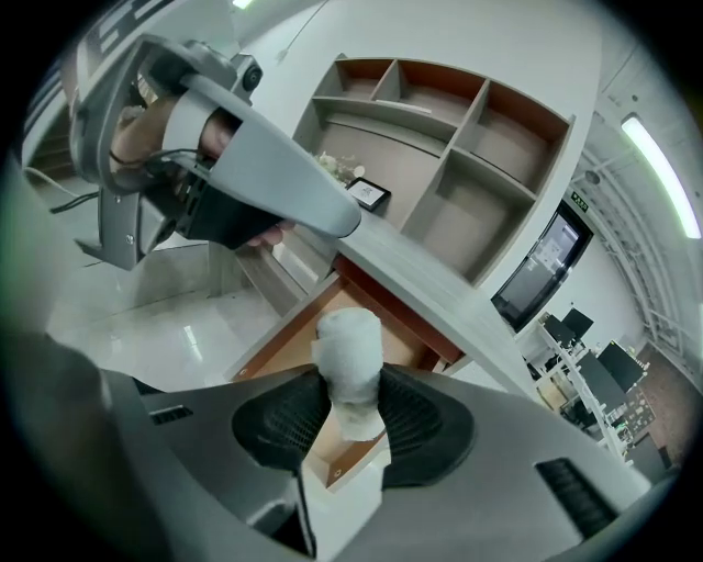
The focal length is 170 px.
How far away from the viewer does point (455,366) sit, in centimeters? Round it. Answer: 17 centimeters.
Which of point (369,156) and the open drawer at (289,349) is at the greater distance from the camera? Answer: Point (369,156).
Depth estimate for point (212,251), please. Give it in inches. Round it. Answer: 23 inches.
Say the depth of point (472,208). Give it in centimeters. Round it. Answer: 43 centimeters.
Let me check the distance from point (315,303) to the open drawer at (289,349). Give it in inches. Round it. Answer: 4 inches.
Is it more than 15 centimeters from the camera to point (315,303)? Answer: Yes.
